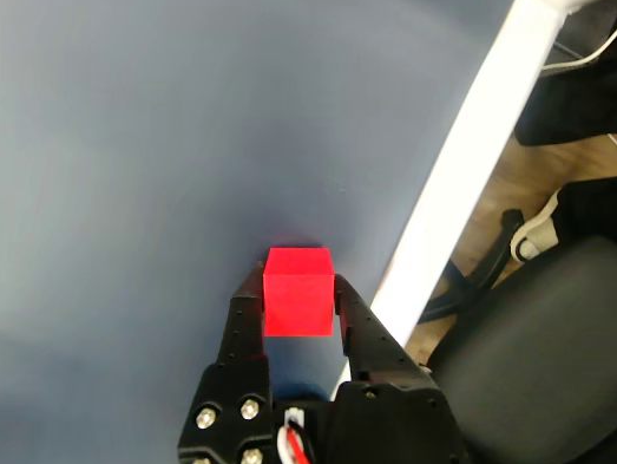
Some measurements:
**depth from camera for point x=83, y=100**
Roughly 13.9 cm from the viewpoint.

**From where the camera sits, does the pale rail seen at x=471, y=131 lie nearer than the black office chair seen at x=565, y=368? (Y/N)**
Y

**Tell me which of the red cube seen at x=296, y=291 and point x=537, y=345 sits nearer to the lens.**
Should be the red cube seen at x=296, y=291.

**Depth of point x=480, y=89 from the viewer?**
Depth: 15.4 cm.

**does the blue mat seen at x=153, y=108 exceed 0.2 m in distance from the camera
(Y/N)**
N

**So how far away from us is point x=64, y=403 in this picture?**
17.1 cm, roughly.

